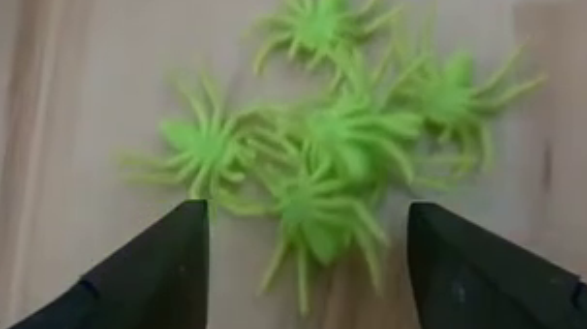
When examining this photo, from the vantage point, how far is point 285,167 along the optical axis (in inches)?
4.75

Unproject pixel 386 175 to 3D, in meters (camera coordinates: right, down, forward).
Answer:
(0.017, 0.002, 0.120)

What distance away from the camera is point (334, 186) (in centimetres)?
11.9

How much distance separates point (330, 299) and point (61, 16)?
0.08 meters

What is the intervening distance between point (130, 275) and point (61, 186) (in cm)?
5.5

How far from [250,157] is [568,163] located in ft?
0.20

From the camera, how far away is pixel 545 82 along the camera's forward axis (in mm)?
123

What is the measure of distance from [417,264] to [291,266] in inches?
0.99

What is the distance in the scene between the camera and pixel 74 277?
0.12 metres

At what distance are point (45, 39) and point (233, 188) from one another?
0.170 feet

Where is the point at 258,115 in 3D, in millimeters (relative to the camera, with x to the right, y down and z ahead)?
(-7, -10, 123)

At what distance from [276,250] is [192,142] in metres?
0.03

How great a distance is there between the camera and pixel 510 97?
0.402 ft

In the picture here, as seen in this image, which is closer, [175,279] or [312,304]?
[175,279]

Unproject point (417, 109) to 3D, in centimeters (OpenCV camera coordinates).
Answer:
(2.4, -1.1, 12.2)

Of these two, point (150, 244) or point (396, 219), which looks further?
point (396, 219)

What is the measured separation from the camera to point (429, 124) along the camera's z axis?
0.398ft

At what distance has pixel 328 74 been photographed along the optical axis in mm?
124

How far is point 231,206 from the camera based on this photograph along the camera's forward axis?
0.12 meters

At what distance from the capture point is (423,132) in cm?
12.1
